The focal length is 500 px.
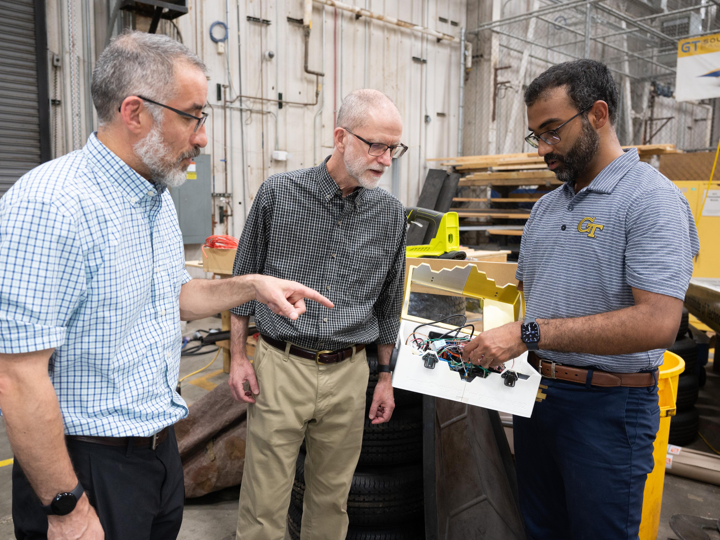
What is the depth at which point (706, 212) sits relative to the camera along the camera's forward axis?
6.91 meters

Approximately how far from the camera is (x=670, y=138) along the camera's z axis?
14.2m

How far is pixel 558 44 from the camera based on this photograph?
10.6m

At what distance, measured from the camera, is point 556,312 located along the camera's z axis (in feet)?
5.54

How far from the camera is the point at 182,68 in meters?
1.25

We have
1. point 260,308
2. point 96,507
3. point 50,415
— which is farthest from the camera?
point 260,308

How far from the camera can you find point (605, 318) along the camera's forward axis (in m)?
1.47

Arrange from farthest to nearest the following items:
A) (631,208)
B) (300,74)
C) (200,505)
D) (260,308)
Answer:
(300,74) > (200,505) > (260,308) > (631,208)

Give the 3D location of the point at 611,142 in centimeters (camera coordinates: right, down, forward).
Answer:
(85, -43, 170)

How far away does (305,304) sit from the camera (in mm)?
1769

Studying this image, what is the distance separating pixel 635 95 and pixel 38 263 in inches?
566

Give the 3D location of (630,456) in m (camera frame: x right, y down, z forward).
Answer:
(0.85, 0.59, 1.59)

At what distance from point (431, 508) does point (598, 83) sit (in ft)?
5.39

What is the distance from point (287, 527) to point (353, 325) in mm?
1264

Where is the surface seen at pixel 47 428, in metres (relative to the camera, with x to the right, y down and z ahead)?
(-0.64, 0.33, 1.01)

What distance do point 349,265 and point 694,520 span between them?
8.39 ft

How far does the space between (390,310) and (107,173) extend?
135 centimetres

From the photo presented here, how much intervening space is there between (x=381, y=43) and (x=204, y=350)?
552 cm

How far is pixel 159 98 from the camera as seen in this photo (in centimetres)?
122

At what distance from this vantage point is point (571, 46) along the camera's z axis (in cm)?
1099

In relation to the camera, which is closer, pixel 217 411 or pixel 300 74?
pixel 217 411

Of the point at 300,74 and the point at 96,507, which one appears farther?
the point at 300,74

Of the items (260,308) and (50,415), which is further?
(260,308)
